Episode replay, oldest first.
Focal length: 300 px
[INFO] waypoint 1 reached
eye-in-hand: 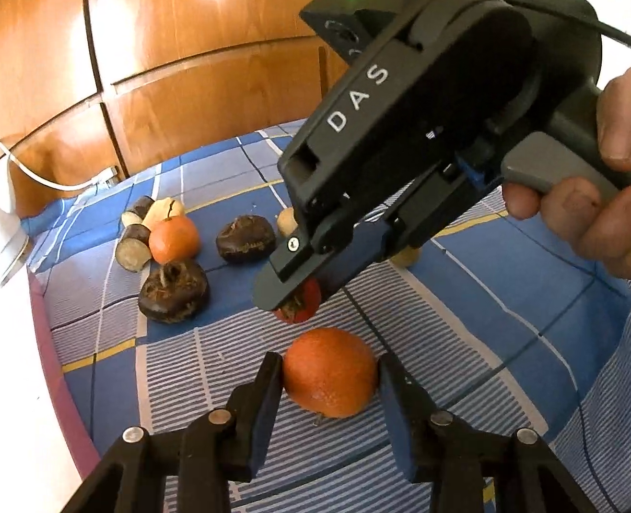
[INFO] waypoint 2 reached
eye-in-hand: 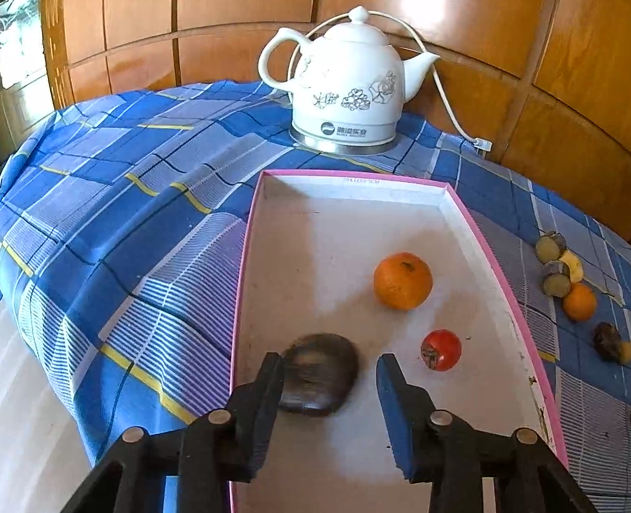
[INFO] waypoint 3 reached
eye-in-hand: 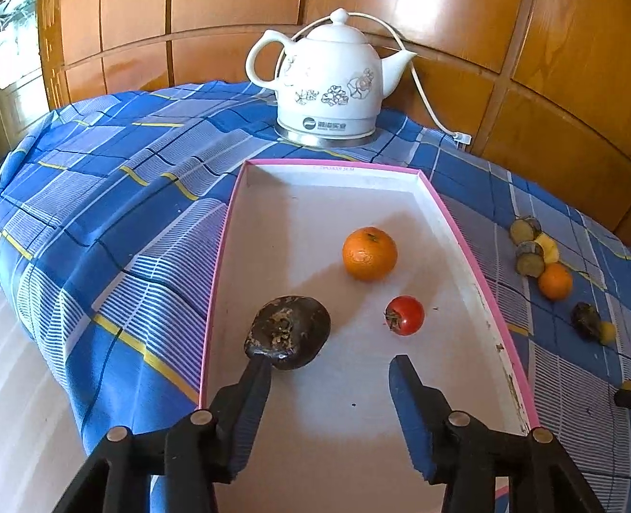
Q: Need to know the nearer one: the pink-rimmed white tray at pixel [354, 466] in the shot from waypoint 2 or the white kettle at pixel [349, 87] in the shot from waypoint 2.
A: The pink-rimmed white tray
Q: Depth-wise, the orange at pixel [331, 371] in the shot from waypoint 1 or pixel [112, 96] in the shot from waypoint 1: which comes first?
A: The orange at pixel [331, 371] in the shot from waypoint 1
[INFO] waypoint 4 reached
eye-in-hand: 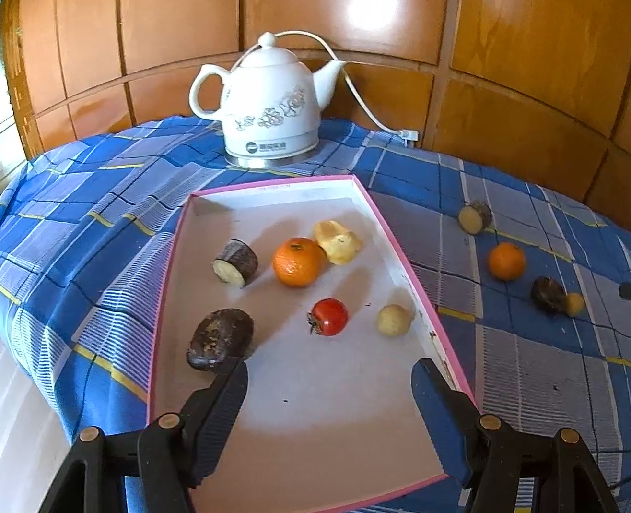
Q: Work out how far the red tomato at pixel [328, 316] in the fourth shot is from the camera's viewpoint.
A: 19.4 cm
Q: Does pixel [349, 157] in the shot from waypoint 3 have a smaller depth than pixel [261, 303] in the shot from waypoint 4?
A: No
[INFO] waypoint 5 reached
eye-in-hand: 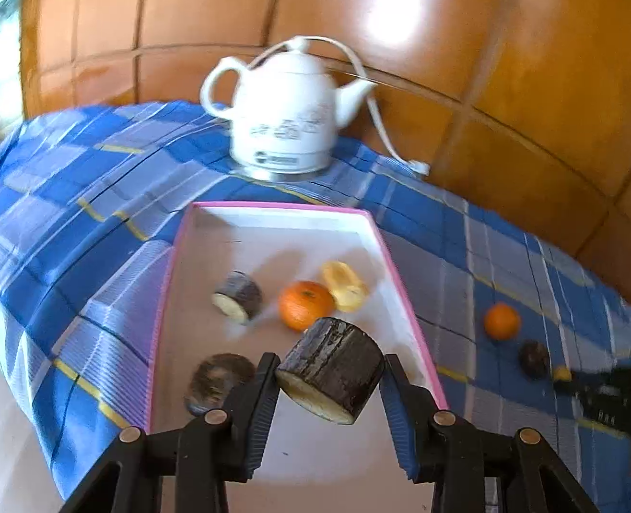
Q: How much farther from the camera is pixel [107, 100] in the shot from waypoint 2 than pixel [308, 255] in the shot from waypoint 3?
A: 30.7 cm
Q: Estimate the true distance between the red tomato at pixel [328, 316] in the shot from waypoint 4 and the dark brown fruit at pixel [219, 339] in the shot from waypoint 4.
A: 7.3 cm
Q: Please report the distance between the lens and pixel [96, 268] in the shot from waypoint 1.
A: 22.4 cm
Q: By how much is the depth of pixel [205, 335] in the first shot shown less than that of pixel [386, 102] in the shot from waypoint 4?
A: 32.9 cm
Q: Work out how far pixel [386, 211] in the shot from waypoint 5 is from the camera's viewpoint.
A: 38.0 cm
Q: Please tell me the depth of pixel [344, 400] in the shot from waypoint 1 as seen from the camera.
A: 9.8 cm
